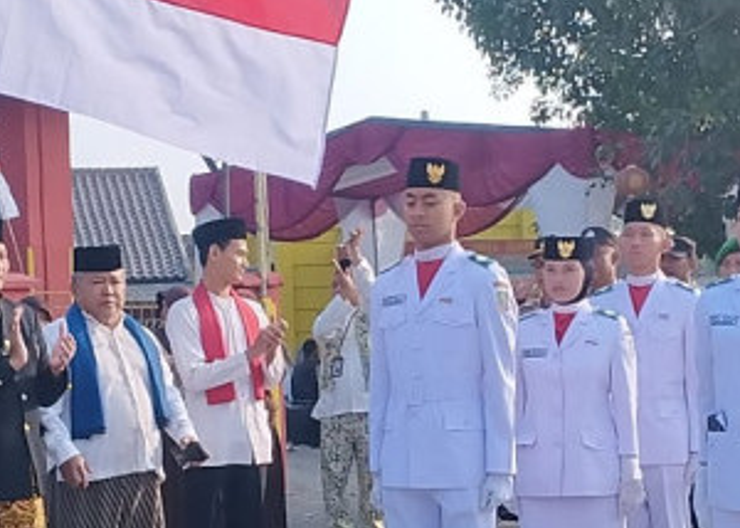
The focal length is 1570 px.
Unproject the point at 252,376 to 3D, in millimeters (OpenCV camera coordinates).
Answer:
(-532, 511, 7114)

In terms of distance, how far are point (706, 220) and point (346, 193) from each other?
2.99 meters

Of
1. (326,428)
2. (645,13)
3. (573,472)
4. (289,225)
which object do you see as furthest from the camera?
(289,225)

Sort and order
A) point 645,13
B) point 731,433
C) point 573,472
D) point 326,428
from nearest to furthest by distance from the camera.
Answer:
1. point 731,433
2. point 573,472
3. point 326,428
4. point 645,13

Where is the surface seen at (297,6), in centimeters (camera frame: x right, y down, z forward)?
(-29, -104, 644)

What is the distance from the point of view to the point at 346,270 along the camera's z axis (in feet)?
25.6

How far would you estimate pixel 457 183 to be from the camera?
557 cm

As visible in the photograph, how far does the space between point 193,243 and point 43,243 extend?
4984 millimetres

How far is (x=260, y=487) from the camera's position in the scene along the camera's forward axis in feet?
23.6

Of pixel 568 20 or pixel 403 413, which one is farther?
pixel 568 20

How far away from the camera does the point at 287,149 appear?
20.7 feet

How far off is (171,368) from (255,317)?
47 centimetres

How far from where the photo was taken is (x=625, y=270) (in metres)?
7.45

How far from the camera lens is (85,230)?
112 feet

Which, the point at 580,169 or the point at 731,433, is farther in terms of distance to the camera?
the point at 580,169

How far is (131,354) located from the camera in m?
6.46

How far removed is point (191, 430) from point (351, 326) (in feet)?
11.7

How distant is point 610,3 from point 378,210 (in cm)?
288

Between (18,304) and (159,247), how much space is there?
2850 centimetres

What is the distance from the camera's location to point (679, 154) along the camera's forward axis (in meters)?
12.2

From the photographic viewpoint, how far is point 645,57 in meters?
12.3

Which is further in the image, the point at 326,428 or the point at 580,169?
the point at 580,169

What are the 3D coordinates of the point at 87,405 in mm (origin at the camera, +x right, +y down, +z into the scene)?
(-1115, 561, 6185)
